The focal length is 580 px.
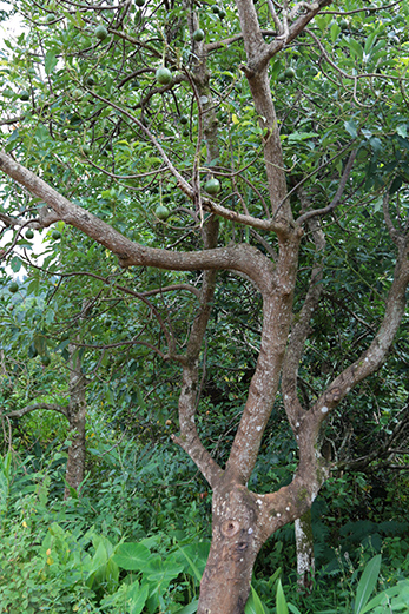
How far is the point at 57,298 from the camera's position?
350cm

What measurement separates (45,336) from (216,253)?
116cm

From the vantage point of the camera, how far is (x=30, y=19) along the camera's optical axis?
9.93ft

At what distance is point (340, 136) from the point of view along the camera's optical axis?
2.97 m

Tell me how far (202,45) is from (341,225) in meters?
1.24

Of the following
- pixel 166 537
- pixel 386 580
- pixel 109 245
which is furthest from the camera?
pixel 166 537

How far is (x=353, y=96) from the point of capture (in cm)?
269

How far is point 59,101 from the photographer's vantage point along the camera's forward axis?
3172mm

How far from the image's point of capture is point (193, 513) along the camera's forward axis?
403cm

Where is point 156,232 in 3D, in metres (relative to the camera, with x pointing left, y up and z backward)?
(0.30, 0.47, -3.65)

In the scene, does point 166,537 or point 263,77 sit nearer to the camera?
point 263,77

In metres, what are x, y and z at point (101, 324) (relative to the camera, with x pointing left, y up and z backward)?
(0.65, -0.11, -3.67)

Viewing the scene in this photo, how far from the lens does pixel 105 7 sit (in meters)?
2.85

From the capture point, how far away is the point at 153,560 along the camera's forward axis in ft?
11.3

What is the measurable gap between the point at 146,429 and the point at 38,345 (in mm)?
1286

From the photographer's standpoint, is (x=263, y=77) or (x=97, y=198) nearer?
(x=263, y=77)

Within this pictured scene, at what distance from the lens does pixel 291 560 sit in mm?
4015

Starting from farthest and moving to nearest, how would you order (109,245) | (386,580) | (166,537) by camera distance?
(166,537), (386,580), (109,245)

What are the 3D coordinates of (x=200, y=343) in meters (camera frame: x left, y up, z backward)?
(0.02, -0.22, -3.50)

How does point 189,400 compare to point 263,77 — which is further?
point 189,400

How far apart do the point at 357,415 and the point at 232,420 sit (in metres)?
0.96

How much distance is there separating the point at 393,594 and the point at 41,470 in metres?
3.47

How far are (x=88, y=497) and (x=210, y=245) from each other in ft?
9.23
